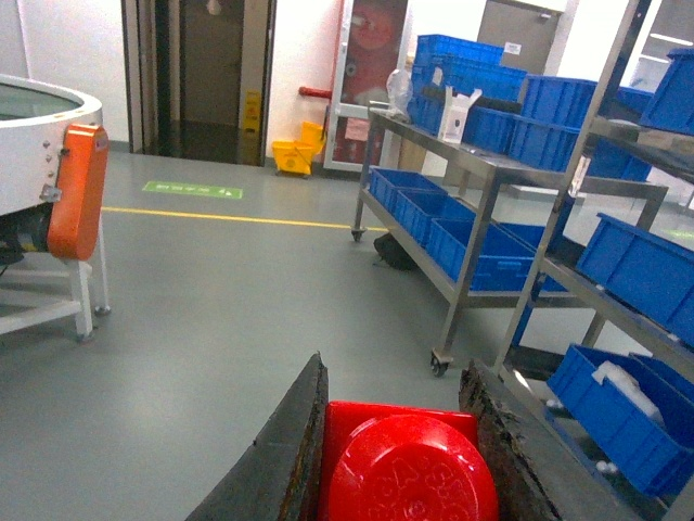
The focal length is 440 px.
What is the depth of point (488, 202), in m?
1.530
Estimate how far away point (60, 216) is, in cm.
135.1
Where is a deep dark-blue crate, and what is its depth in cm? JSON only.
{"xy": [418, 217], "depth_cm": 218.8}
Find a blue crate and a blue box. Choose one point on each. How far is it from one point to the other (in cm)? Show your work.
Blue crate: pixel (646, 270), depth ≈ 109.2 cm
Blue box: pixel (670, 107), depth ≈ 103.7 cm
Difference in the image plane ≈ 39.2 cm
Depth difference = 109.2 - 103.7 = 5.5 cm
Straight-line distance = sqrt(difference in the image plane^2 + depth difference^2) = sqrt(39.2^2 + 5.5^2) = 39.6 cm
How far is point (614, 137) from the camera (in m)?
1.154
